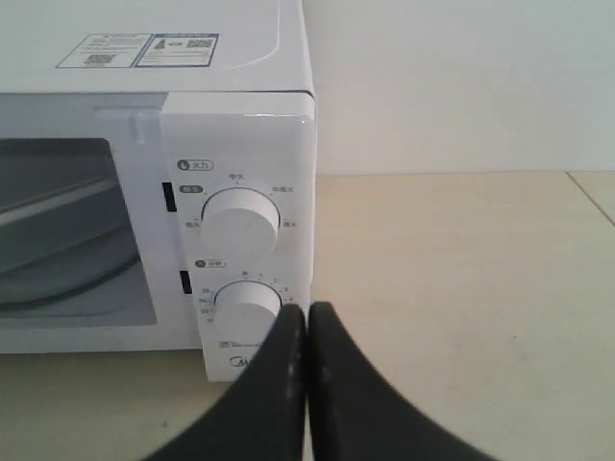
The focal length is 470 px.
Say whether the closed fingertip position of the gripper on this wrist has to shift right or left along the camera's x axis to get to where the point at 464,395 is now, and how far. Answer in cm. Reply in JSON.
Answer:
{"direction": "right", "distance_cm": 13.2}

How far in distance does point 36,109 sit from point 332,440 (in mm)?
269

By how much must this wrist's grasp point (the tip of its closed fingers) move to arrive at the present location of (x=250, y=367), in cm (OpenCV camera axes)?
(-1.0, -0.3, -3.3)

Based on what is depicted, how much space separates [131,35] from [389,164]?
402 mm

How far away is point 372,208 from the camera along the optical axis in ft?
2.007

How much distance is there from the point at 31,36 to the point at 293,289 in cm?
25.6

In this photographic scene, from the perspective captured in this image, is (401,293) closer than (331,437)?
No

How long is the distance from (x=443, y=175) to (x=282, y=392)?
63.5cm

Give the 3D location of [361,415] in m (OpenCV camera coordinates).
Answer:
(0.008, 0.030, 0.070)

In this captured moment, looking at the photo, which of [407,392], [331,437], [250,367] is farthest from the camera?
[407,392]

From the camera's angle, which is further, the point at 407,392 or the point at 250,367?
the point at 407,392

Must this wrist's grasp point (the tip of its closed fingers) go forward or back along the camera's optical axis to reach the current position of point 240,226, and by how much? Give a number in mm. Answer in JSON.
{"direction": "forward", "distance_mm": 145}

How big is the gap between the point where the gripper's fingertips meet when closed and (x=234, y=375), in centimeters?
28.4

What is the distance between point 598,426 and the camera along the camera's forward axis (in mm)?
374

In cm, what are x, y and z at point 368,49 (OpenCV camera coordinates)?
(7.3, -18.7, 55.2)

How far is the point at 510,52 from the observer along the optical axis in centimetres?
55.9

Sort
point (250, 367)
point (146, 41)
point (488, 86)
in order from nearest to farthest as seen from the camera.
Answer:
point (250, 367)
point (146, 41)
point (488, 86)

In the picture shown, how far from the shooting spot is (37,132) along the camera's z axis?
276 mm

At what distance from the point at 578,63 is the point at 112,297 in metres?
0.574

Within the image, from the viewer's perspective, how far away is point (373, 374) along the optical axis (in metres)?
0.084

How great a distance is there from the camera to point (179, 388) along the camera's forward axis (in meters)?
0.401

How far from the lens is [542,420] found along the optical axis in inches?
14.88

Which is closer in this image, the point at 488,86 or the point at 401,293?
the point at 401,293

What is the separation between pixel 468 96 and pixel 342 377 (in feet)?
1.887

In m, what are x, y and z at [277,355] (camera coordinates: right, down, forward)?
(-0.005, 0.027, 0.089)

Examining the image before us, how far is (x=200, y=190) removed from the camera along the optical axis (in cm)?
26.9

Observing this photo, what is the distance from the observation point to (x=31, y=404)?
38.8cm
